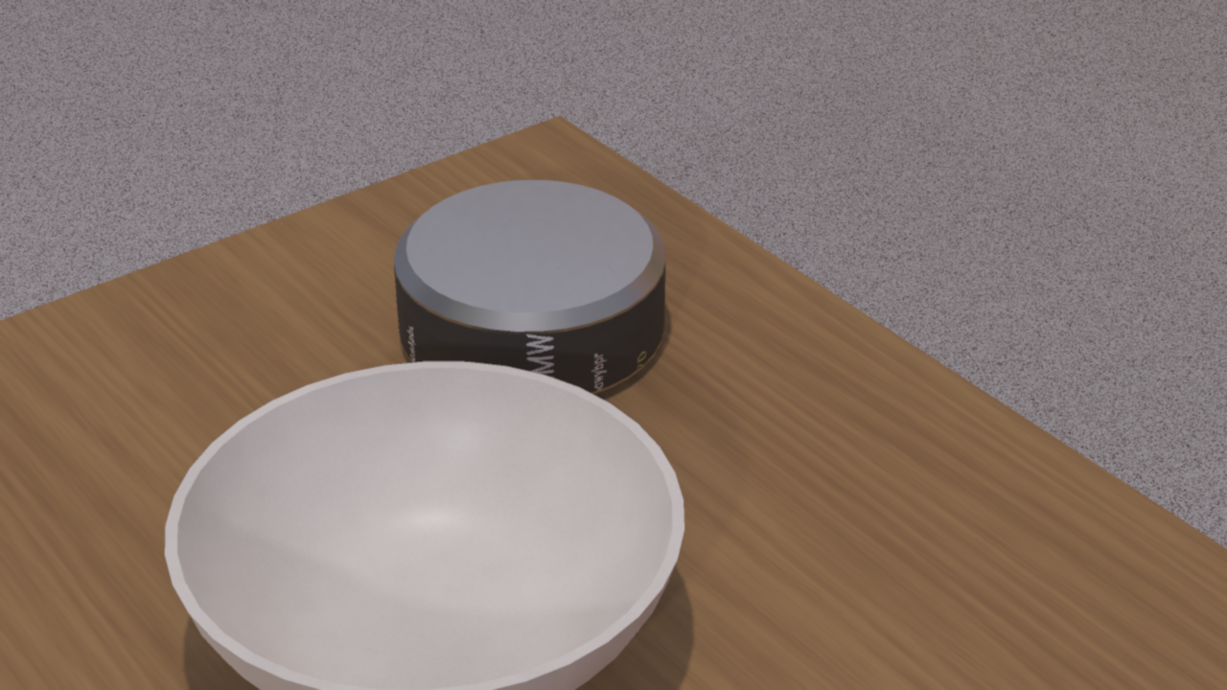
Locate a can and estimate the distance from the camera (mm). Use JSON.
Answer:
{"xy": [533, 283], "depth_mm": 602}

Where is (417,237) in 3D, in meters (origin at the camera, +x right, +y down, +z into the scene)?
(-0.061, -0.034, 0.623)

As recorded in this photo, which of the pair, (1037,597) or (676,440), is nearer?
(1037,597)

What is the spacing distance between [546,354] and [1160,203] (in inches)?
55.64

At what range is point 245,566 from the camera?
0.524 m

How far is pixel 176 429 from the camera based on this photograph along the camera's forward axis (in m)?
0.600

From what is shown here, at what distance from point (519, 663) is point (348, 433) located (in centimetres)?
8.6

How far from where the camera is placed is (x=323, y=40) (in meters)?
2.162

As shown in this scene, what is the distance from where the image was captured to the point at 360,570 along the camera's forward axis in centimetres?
54.2

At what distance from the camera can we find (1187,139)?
1993 millimetres

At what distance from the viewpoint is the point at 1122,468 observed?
1.566m

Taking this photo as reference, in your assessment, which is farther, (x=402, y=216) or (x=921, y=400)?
(x=402, y=216)

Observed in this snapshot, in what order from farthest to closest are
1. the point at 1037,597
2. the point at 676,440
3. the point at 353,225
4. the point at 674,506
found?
the point at 353,225
the point at 676,440
the point at 1037,597
the point at 674,506

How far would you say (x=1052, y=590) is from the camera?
54.3cm

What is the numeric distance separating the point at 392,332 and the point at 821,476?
0.151 m

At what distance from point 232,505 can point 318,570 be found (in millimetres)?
30

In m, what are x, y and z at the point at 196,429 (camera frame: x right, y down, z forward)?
(-0.126, 0.026, 0.600)

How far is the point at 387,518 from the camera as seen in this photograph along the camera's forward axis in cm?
55.4
